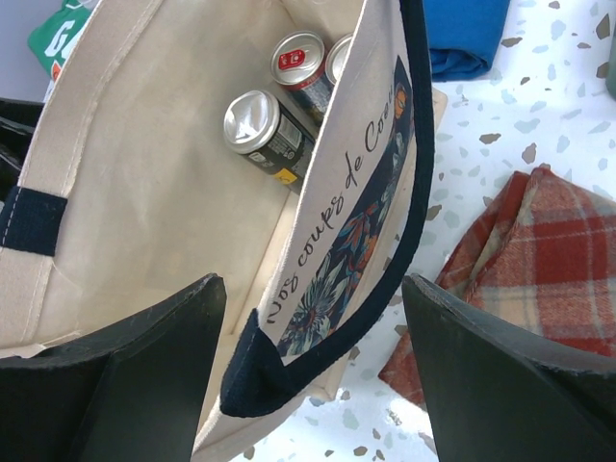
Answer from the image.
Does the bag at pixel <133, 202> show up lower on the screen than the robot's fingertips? No.
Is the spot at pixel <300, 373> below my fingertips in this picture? Yes.
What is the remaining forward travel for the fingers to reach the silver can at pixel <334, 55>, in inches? 8.9 inches.
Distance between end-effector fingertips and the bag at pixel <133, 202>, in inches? 7.7 inches.
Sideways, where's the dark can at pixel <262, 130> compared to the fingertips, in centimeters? Left by 4.1 centimeters.
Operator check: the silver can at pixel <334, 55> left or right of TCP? Right.
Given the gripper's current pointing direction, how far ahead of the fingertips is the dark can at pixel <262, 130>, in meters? 0.173 meters.
